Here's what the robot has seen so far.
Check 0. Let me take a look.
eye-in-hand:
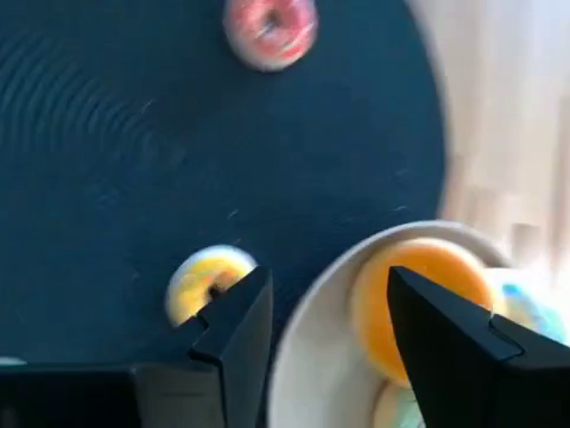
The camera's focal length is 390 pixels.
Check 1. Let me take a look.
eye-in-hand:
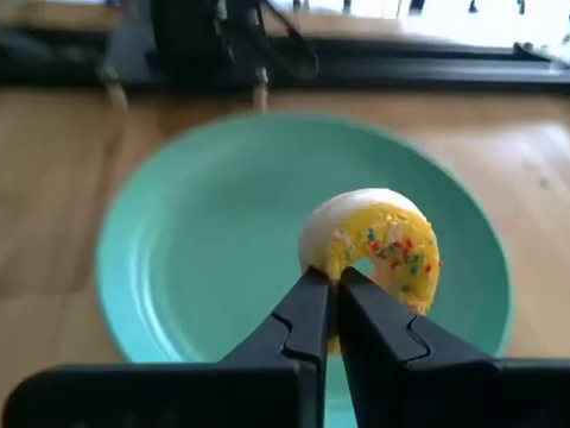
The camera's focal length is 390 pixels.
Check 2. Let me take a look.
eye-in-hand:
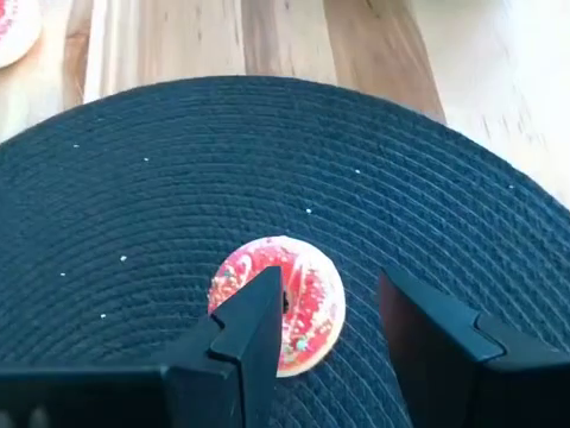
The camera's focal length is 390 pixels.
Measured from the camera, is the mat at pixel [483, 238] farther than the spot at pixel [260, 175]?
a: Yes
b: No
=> b
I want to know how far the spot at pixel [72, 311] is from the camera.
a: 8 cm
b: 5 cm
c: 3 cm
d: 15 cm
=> d
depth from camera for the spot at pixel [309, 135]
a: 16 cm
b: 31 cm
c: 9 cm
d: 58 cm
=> a
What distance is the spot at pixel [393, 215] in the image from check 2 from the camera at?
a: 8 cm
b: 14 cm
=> b
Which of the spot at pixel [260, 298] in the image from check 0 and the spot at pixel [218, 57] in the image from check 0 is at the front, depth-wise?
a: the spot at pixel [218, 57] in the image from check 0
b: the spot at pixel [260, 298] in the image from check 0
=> b
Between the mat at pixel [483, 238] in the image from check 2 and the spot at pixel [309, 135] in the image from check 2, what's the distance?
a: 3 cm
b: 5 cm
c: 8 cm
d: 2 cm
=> c
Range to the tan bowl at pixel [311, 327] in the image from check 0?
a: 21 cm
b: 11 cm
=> a
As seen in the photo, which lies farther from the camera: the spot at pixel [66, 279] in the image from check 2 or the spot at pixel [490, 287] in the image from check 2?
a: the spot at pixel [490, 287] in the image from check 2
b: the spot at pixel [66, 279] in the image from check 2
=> b
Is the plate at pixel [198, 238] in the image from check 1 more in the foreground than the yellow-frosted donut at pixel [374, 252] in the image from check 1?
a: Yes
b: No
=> b
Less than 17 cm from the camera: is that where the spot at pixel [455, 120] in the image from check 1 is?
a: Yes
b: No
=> b
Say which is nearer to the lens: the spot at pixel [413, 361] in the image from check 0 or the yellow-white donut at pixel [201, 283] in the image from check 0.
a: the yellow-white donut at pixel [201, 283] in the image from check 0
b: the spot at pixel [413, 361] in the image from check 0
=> b
